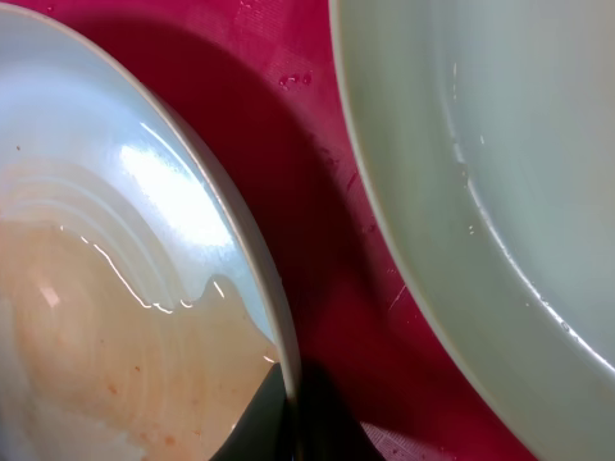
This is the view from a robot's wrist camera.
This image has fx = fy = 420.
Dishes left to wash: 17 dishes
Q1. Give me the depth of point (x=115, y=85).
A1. Somewhere near 10.4 centimetres.

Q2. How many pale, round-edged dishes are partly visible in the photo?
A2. Two pale dishes are partly visible.

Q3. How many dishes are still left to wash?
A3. 17 dishes

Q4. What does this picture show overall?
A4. It shows a close-up of two pale, glossy dishes on a red surface, with wet patches and the dark tip of a gripper at the bottom edge.

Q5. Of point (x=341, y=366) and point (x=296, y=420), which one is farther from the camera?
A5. point (x=341, y=366)

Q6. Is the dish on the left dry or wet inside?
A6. It is wet, with liquid on its inner surface.

